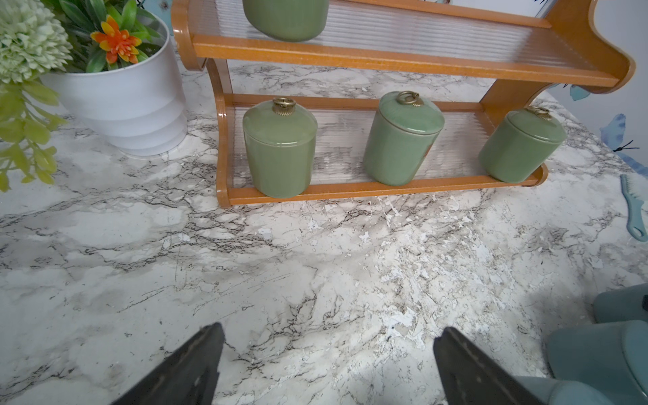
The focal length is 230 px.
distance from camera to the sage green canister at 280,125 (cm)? 21.8 cm
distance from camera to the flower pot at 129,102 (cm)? 22.7 cm
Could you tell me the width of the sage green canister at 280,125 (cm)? 6.9 cm
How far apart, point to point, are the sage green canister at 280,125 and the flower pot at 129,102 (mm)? 156 mm
